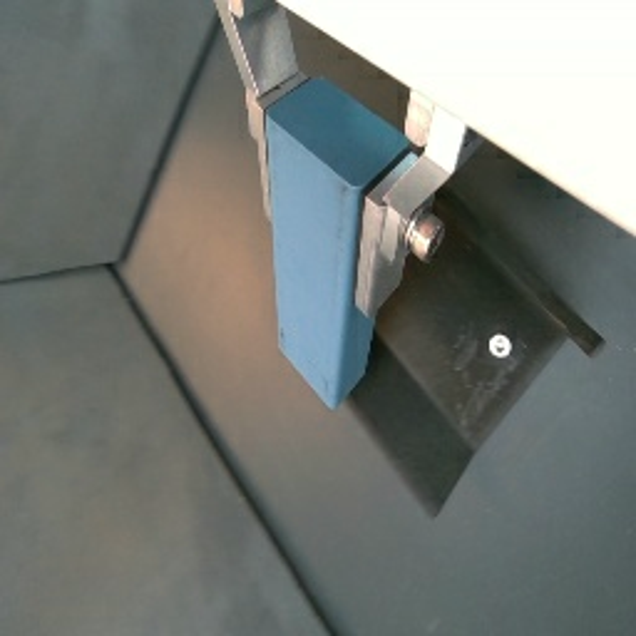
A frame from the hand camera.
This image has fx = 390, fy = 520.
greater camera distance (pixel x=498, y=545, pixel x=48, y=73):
Pixel x=48, y=73.
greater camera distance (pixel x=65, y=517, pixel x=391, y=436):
Pixel x=65, y=517.
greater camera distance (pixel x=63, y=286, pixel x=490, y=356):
Pixel x=63, y=286.
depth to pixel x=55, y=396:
12.8 inches.
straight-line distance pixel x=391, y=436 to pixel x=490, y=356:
2.6 inches.
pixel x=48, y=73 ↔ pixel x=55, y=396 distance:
7.7 inches.
